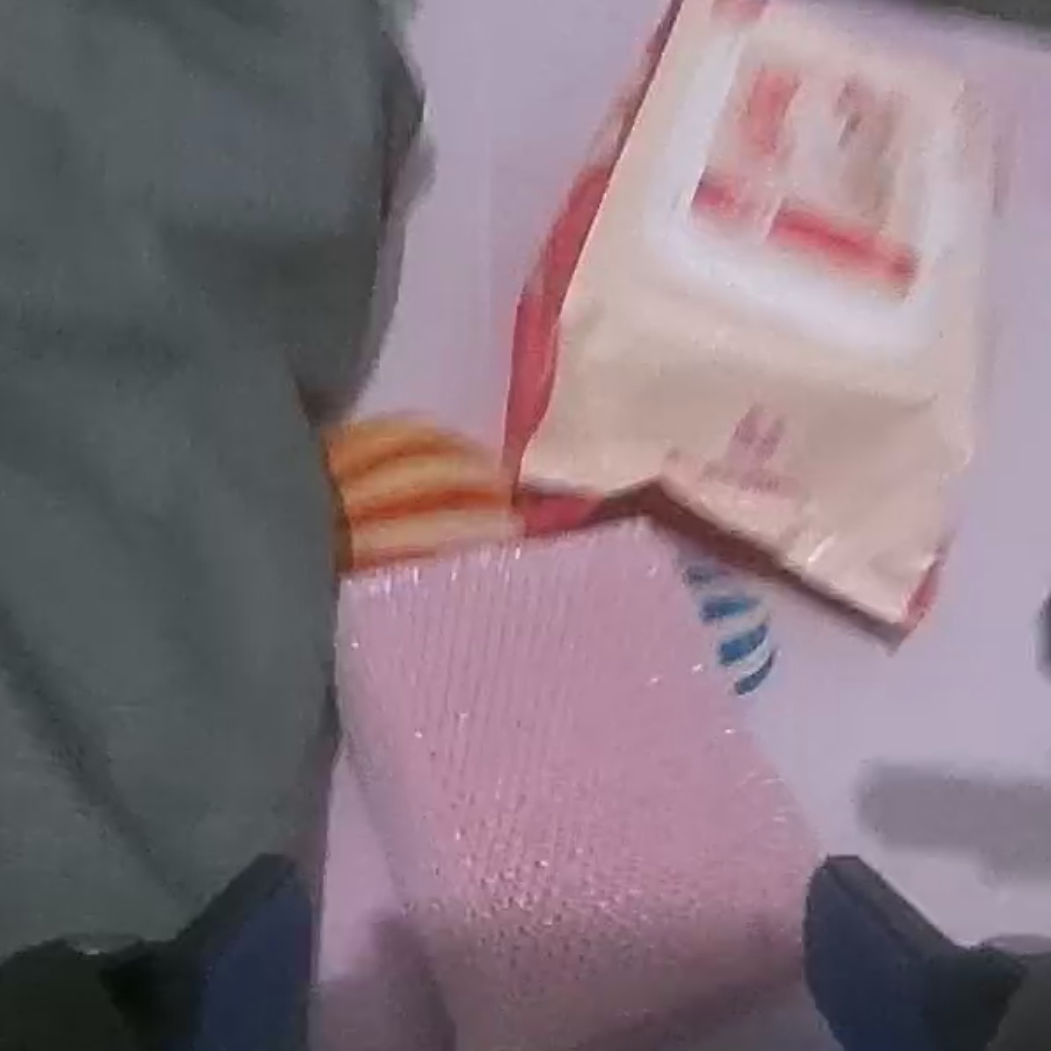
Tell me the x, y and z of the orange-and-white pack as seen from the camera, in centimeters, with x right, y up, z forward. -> (4.5, 6.4, 29.4)
